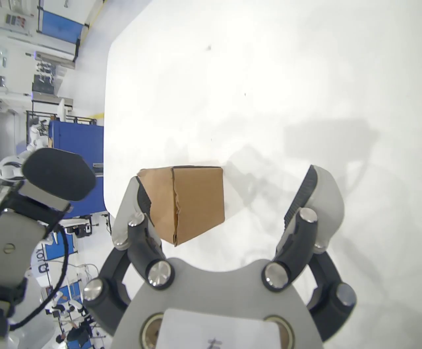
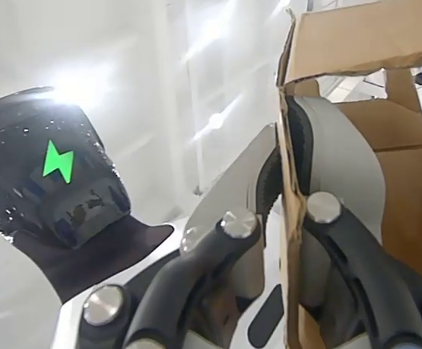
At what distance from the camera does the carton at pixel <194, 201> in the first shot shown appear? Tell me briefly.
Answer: 6.9in or so.
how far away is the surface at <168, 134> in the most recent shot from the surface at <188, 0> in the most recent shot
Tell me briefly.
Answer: Estimated: 63.8in.
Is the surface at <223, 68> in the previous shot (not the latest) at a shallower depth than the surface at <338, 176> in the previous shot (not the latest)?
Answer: No
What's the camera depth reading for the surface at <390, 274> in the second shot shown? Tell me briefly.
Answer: That's 2.8in.
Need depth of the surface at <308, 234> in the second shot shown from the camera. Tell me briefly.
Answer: It's about 3.4in away.
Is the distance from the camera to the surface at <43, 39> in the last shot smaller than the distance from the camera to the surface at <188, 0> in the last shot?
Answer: Yes
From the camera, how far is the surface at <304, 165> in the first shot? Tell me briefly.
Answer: 6.2in or so.
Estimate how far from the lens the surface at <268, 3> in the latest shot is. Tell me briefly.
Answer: About 192.8in.
